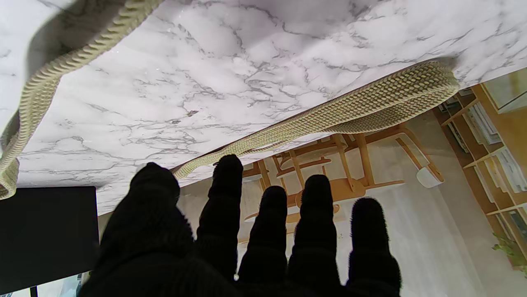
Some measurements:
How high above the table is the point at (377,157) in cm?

4.5 cm

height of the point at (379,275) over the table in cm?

15.1 cm

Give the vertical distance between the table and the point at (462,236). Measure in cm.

26.0 cm

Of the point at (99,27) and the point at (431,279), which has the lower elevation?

the point at (99,27)

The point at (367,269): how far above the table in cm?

14.8 cm

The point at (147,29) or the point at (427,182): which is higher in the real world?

the point at (427,182)

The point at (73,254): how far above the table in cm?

11.3 cm

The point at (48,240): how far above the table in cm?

8.4 cm

